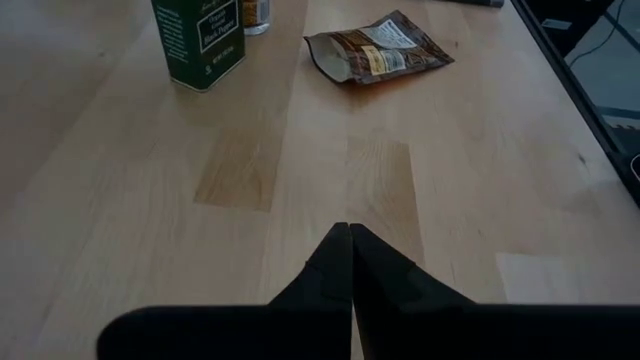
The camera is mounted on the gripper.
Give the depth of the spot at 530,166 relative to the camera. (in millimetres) Roughly 230 millimetres.
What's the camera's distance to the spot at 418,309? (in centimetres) I'd say 5.5 centimetres.
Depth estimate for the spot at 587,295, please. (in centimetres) Approximately 17.7 centimetres.
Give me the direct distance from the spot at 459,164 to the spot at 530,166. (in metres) Roughly 0.055 metres in a straight line.
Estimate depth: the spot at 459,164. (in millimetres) The depth is 222 millimetres.
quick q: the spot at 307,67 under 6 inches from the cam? No
